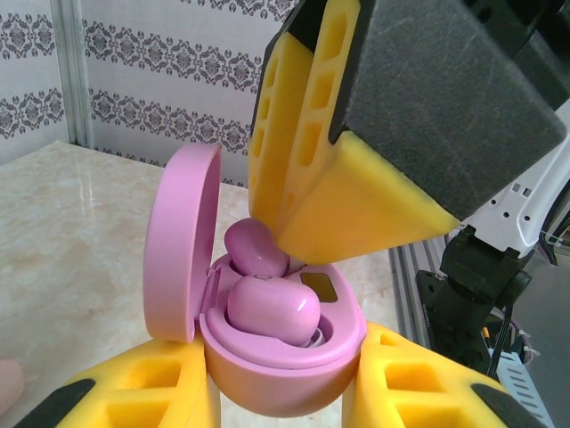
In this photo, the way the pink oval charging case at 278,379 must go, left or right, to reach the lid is left.
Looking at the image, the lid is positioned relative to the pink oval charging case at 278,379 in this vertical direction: up.
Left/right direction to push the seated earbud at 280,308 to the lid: left.
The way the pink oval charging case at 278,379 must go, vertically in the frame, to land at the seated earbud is up.
